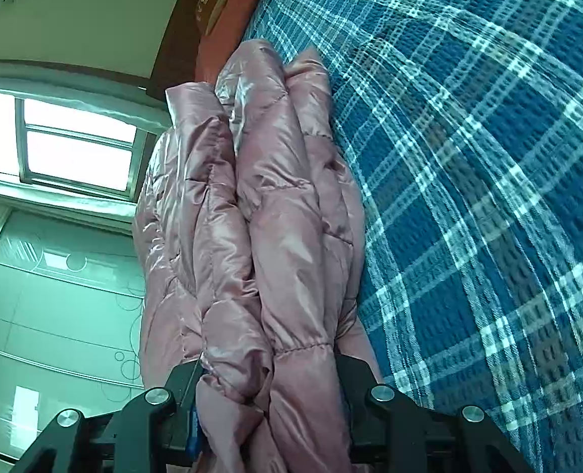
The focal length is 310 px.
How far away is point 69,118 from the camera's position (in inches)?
77.44

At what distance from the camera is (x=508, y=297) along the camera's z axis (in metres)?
0.10

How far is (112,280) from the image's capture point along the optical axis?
97.61 inches

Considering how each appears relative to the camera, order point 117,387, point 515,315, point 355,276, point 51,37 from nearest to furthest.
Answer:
point 515,315, point 355,276, point 51,37, point 117,387

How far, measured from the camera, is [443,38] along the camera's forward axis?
0.14m

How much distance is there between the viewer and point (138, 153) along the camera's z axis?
2.33 meters

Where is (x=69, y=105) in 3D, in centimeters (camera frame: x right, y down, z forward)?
(-147.0, -93.1, 158.1)

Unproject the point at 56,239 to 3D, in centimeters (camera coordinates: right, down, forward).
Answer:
(-224.7, -1.9, 238.4)

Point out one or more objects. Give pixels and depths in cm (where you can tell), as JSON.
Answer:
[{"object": "plaid cover", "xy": [518, 173], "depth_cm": 10.1}, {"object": "jacket", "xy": [266, 234]}, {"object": "window", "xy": [65, 144]}]

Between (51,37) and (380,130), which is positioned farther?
(51,37)

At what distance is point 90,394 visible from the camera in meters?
1.81

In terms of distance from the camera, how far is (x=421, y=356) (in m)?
0.13

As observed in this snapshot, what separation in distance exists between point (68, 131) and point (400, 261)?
287.5cm

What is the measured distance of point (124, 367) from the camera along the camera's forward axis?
6.847 feet

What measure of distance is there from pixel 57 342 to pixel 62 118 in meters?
1.86

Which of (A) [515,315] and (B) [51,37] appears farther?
(B) [51,37]

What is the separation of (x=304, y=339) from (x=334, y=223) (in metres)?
0.07

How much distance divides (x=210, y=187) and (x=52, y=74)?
2.32m
